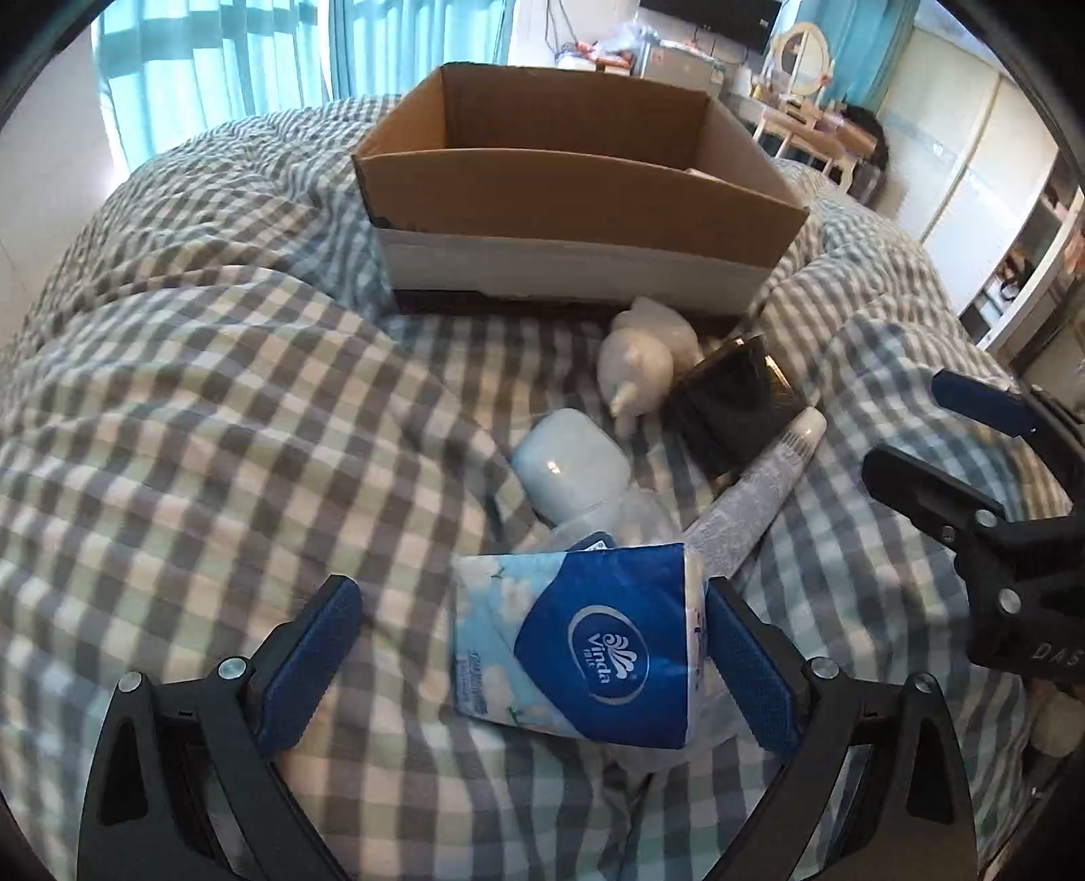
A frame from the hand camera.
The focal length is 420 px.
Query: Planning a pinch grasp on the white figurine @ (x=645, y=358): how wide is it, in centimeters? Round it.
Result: It measures about 4 cm.
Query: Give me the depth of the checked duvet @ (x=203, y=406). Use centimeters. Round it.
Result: Its depth is about 10 cm.
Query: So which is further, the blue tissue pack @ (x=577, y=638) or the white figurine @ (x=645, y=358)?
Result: The white figurine is deeper.
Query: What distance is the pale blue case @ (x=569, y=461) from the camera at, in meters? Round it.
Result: Approximately 0.17 m.
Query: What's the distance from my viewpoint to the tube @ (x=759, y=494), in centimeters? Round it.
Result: I'd estimate 17 cm.
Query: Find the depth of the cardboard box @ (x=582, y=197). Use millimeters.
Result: Somewhere near 153 mm.
